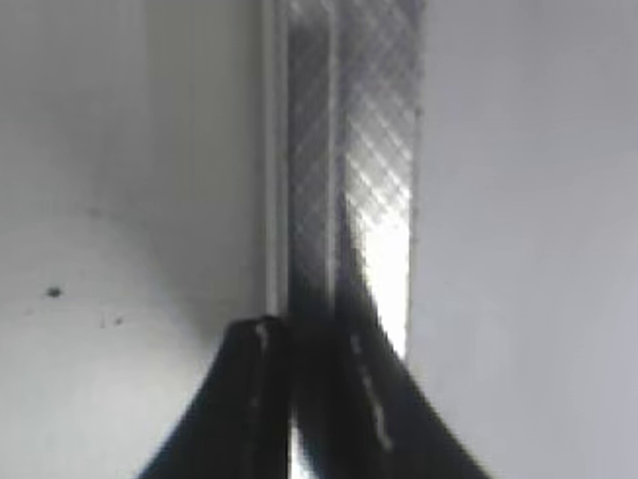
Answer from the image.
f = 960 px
If I'm looking through this camera, how far away is the spot at pixel <98, 282>?
A: 57 mm B: 114 mm C: 80 mm D: 40 mm
-> B
Which one is closer to the lens, the spot at pixel <617, 436> or the spot at pixel <10, 239>, in this image?
A: the spot at pixel <10, 239> B: the spot at pixel <617, 436>
-> A
Give me the range from the camera to the spot at pixel <218, 196>.
A: 199 mm B: 112 mm
-> B
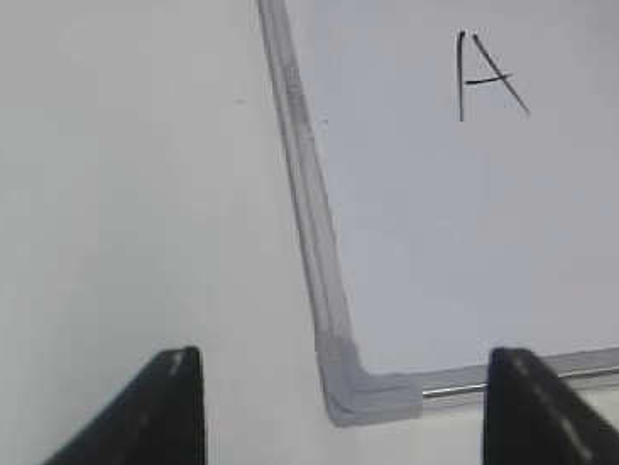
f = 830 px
If I'm looking through this camera, how far away is the spot at pixel <523, 252>?
A: 1017 mm B: 100 mm C: 217 mm D: 470 mm
-> D
Which one is closer to the lens, the spot at pixel <222, 362> or the spot at pixel <318, 90>, in this image?
A: the spot at pixel <318, 90> B: the spot at pixel <222, 362>
-> B
Give me the range from the camera to the spot at pixel <364, 27>.
A: 55 mm B: 267 mm C: 587 mm D: 121 mm
-> C
